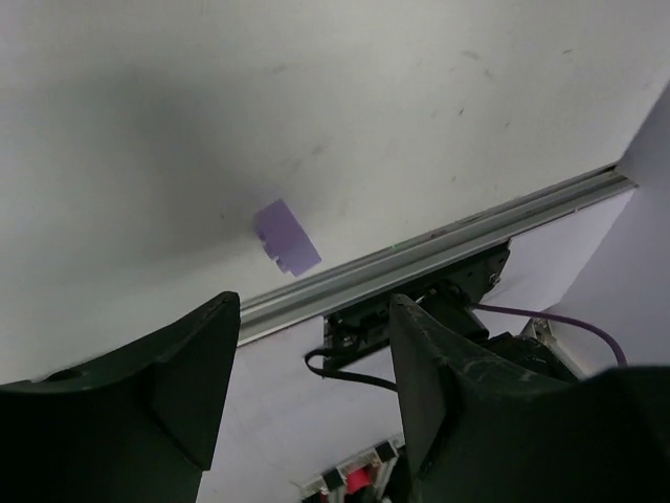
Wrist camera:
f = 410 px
### Answer this for the image: pixel [17, 329] closer to the camera than pixel [540, 260]?
Yes.

### How far is pixel [103, 278] from where the picture was taken in centimeters?
Roughly 22.3 centimeters.

### Judging from the image, how far is pixel [573, 25] from pixel [540, 260] in centimeters?
Roughly 28.7 centimeters.

### depth of pixel [110, 138]
Use centimeters.
Roughly 17.5 centimeters.

### I'd like the distance from the camera to pixel [527, 33]. Use centimeters.
Roughly 23.8 centimeters.

